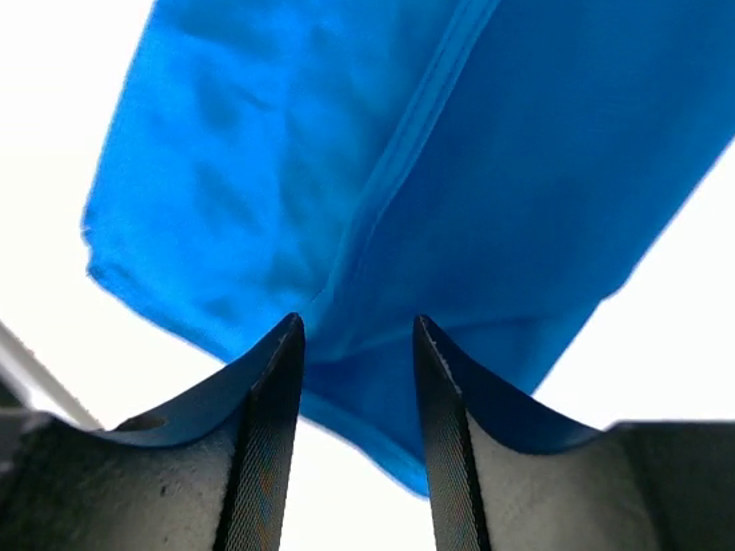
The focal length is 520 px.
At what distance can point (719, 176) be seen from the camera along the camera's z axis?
0.484 ft

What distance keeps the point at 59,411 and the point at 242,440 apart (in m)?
0.169

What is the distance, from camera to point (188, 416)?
76mm

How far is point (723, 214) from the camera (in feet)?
0.493

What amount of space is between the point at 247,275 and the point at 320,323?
0.029m

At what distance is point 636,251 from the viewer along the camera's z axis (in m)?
0.155

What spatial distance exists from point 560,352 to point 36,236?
188mm

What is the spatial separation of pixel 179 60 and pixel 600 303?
14.9 cm

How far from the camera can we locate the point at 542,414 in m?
0.080

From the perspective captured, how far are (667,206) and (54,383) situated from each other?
22.9 centimetres

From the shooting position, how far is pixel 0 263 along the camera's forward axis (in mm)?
195

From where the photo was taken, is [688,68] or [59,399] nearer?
[688,68]

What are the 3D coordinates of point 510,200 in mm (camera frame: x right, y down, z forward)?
(41, -22, 150)

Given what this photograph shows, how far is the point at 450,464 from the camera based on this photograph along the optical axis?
94 millimetres

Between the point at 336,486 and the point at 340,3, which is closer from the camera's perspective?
the point at 340,3

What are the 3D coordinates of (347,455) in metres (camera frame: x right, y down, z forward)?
(-0.008, 0.067, 0.195)

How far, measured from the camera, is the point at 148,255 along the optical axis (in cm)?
17.7

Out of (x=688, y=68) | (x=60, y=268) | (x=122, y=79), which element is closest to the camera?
(x=688, y=68)

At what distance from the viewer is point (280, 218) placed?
161 millimetres

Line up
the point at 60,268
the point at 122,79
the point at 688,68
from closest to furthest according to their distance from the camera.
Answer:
1. the point at 688,68
2. the point at 122,79
3. the point at 60,268

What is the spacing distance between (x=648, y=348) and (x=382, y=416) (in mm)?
87

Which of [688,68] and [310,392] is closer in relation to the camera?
[688,68]

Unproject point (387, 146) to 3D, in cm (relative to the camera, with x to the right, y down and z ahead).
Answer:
(0.6, -3.7, 14.9)
